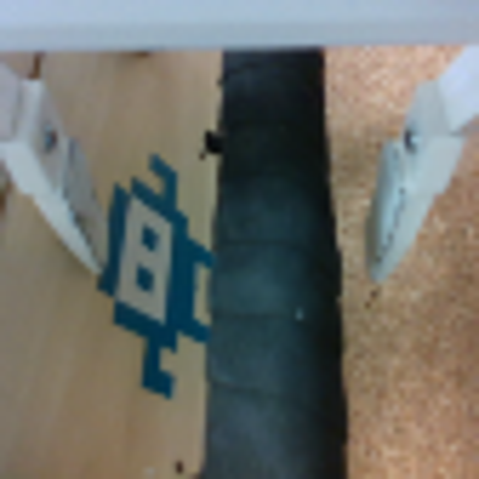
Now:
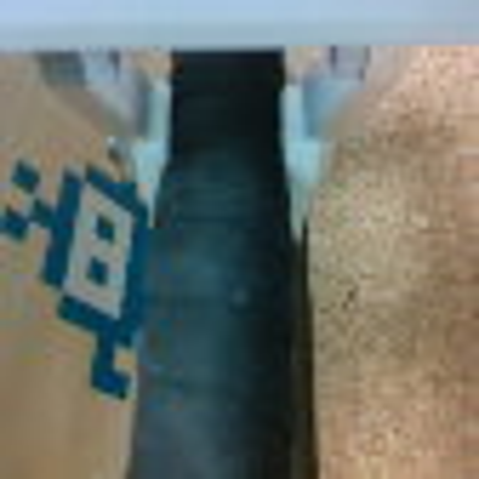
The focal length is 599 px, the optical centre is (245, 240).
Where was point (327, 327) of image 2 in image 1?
[352, 326]
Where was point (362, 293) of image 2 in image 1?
[384, 293]
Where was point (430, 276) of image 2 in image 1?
[451, 276]
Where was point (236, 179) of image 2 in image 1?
[290, 204]
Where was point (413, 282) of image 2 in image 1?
[434, 282]
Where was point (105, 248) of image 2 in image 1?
[151, 257]
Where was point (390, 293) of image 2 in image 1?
[413, 293]
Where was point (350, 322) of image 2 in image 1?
[374, 321]
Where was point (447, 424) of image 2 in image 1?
[470, 418]
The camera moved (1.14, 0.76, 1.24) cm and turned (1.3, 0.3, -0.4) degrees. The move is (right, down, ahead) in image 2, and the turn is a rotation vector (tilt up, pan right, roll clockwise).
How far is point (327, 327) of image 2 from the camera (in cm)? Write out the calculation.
Same point in image 1: (352, 326)
Lens distortion: small
With the camera's turn undone = (352, 326) rotated by (-1.3, -0.3, 0.4) degrees = (348, 341)
Shift in x = 348 − 327 = 21 px
Pixels from centre = 348 − 245 = 103 px
Depth = (focal length × move right − pixels from centre × move ahead) / shift = (599 × 1.14 − 103 × 1.24) / 21 = (682.86 − 127.72) / 21 = 555.14 / 21 = 26.4 cm
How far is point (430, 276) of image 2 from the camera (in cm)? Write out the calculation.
Same point in image 1: (451, 276)
Lens distortion: small
With the camera's turn undone = (451, 276) rotated by (-1.3, -0.3, 0.4) degrees = (448, 291)
Shift in x = 448 − 430 = 18 px
Pixels from centre = 448 − 245 = 203 px
Depth = (focal length × move right − pixels from centre × move ahead) / shift = (599 × 1.14 − 203 × 1.24) / 18 = (682.86 − 251.72) / 18 = 431.14 / 18 = 24.0 cm
